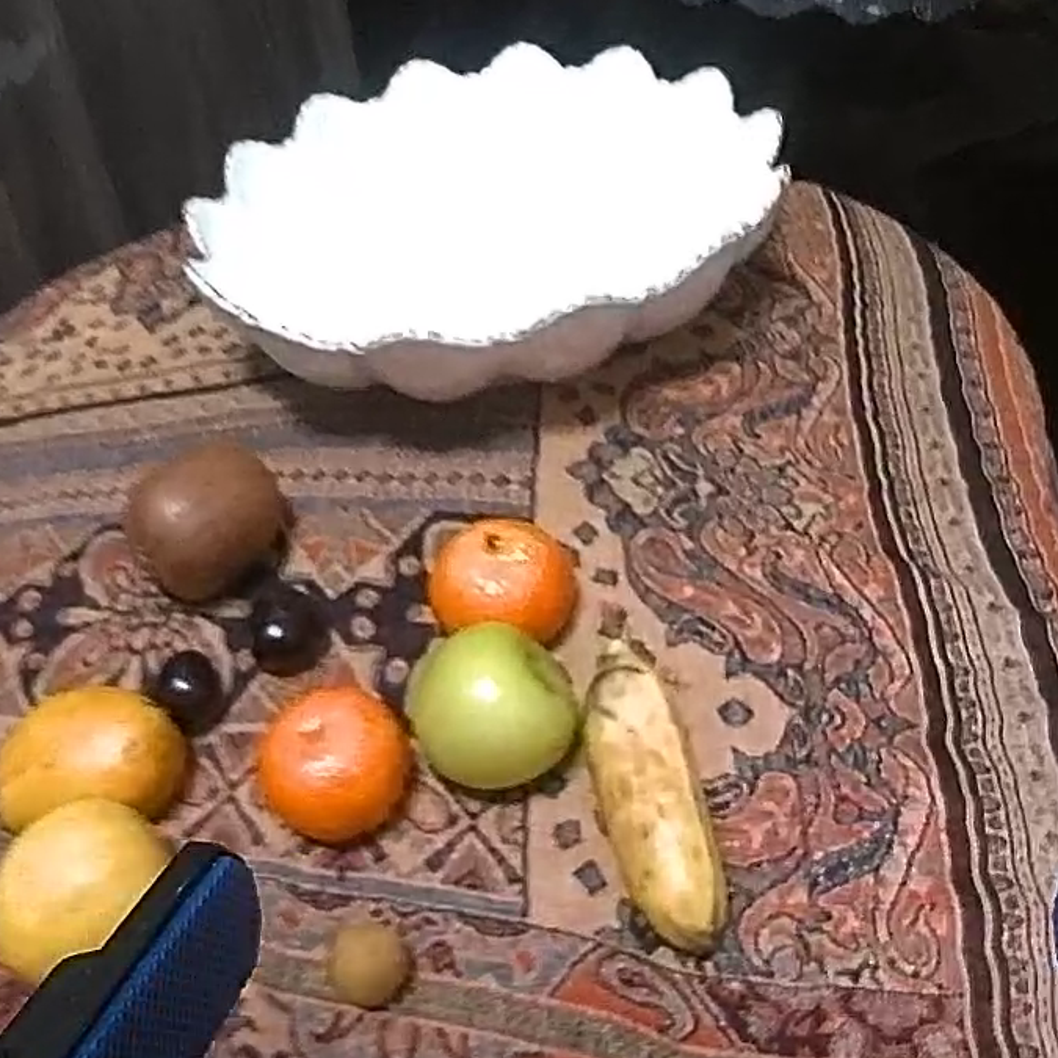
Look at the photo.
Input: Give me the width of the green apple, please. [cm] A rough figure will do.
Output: 5 cm
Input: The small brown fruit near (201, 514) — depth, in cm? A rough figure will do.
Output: 32 cm
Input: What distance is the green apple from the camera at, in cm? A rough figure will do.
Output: 27 cm
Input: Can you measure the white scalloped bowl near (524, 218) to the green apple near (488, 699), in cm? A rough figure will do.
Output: 31 cm
